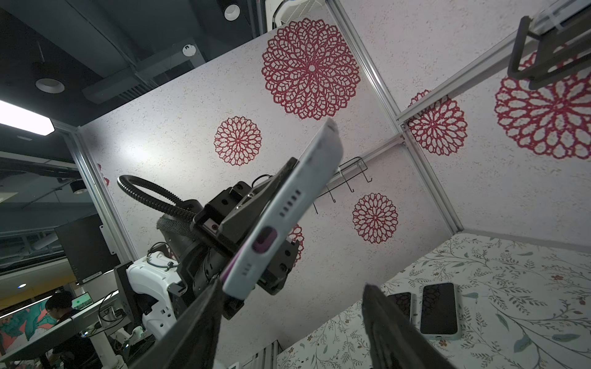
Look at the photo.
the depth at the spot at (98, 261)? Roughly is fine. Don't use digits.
seventy-five centimetres
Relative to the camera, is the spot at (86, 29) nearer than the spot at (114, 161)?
nope
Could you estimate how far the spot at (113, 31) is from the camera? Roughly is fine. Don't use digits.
two hundred twenty centimetres
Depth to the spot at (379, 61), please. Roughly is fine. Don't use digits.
seventy-five centimetres
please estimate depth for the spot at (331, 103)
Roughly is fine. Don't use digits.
seventy-nine centimetres
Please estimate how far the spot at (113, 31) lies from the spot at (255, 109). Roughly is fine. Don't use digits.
two hundred sixty centimetres
